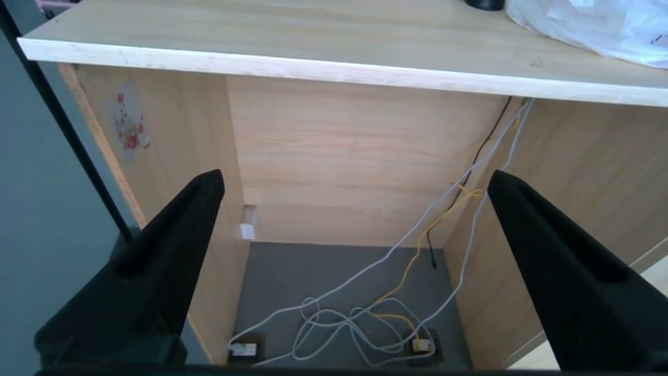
Say the depth of the point at (249, 253). Use millimeters.
1234 millimeters
Give me the depth of the point at (627, 214). Use millimeters.
600 millimeters
The point at (418, 103) is it farther from camera than the point at (348, 231)? (Y/N)
N
